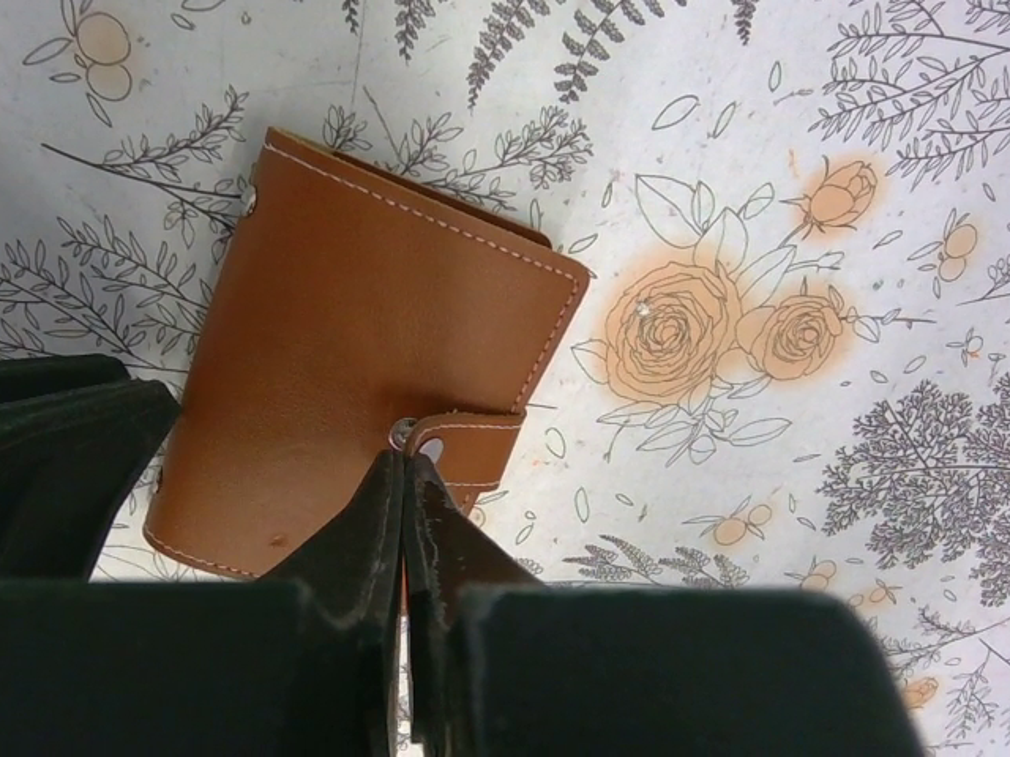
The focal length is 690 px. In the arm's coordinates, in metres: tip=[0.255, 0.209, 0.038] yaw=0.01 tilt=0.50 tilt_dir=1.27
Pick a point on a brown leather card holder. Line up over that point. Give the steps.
Brown leather card holder: at (395, 300)
Going straight down, the gripper lands at: (396, 442)
Gap right in the image ≈ 0.000 m
Gap up in the image ≈ 0.034 m
Image right, in the arm's axes = (cos(yaw), sin(yaw)) = (cos(0.01), sin(0.01)) = (1.000, 0.010)
Image up, in the arm's axes = (-sin(yaw), cos(yaw)) = (-0.010, 1.000)
Move = gap right × image right + gap up × image up = 0.000 × (1.000, 0.010) + 0.034 × (-0.010, 1.000) = (0.000, 0.034) m
Target = tip + move = (0.255, 0.209) + (0.000, 0.034) = (0.255, 0.243) m
Length of the move = √(0.000² + 0.034²) = 0.034 m
Lined up before moving (within 0.02 m)? 0.034 ≥ 0.02, so no
